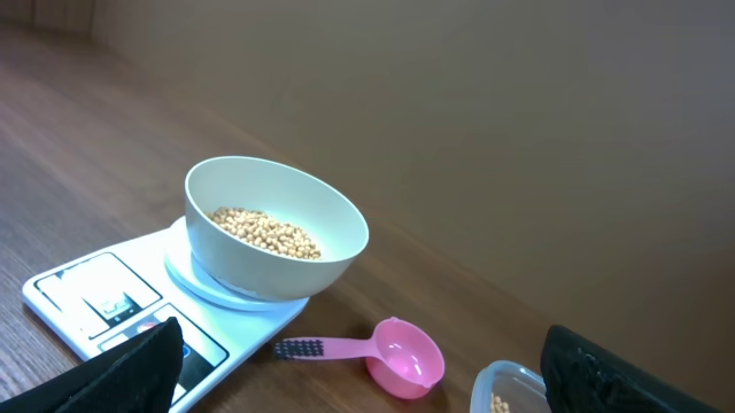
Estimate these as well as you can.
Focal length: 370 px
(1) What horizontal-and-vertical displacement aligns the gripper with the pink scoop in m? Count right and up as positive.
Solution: (0.038, -0.213)
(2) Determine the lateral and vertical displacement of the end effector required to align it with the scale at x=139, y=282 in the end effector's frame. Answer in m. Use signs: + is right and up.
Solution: (-0.179, -0.106)
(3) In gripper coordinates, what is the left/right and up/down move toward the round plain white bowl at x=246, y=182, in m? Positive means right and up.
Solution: (-0.126, -0.069)
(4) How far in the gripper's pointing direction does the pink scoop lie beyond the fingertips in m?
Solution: 0.192
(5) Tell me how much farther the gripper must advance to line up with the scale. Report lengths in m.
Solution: 0.169
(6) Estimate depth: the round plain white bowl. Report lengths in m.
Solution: 0.392
